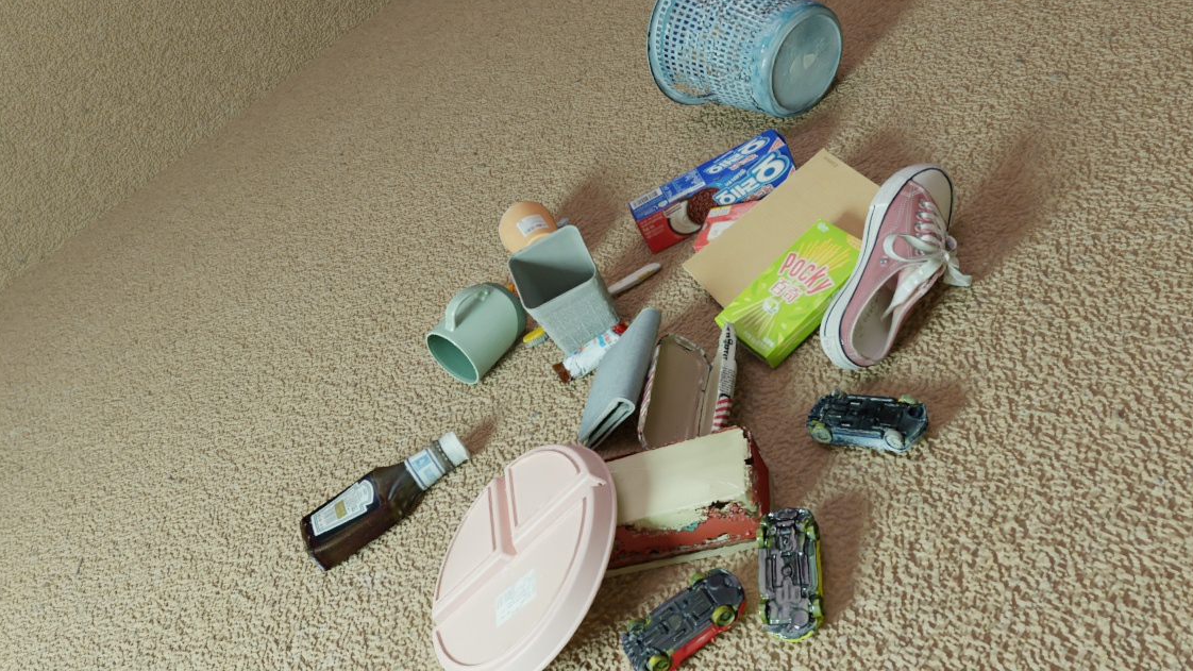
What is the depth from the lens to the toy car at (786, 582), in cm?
75.3
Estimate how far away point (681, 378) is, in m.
0.89
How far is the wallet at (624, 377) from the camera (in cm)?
99.8
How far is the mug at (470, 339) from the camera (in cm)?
117.6
